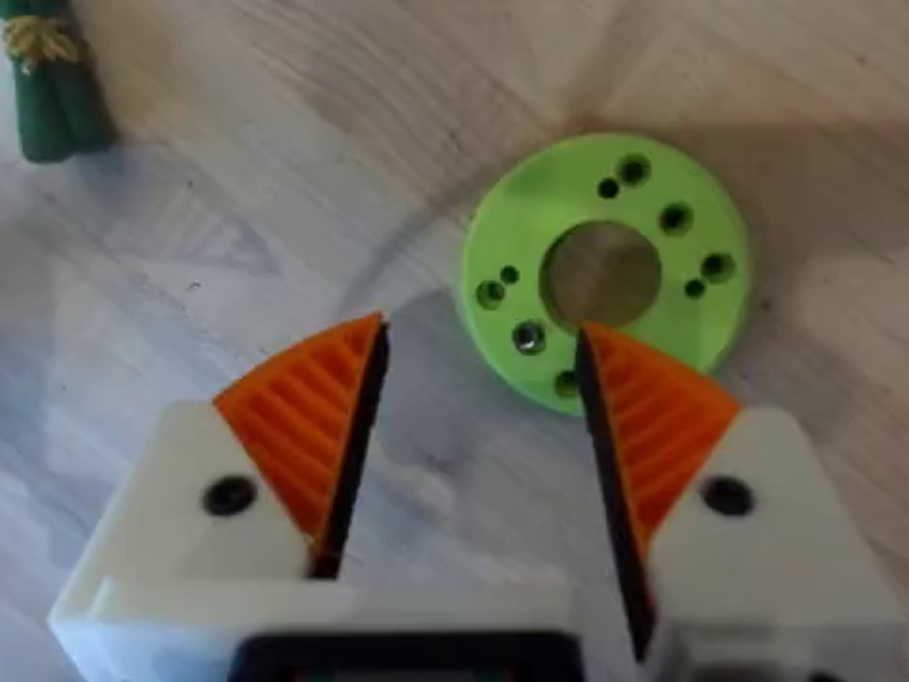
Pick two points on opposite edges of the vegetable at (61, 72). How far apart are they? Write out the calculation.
Physical span ≈ 2.7 cm
Edge pixels: (13, 83), (91, 66)
Apparent span = √((91 - 13)² + (83 - 66)²) = 80 px
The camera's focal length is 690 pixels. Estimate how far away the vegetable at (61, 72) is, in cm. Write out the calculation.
Depth = focal length · physical span / apparent span = 690 · 2.7 / 80 = 23.3 cm
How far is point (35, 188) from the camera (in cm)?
27.0
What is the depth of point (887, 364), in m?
0.219
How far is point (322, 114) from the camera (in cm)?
24.0
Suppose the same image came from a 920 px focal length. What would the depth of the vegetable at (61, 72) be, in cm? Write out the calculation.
Depth = focal length · physical span / apparent span = 920 · 2.7 / 80 = 31.1 cm
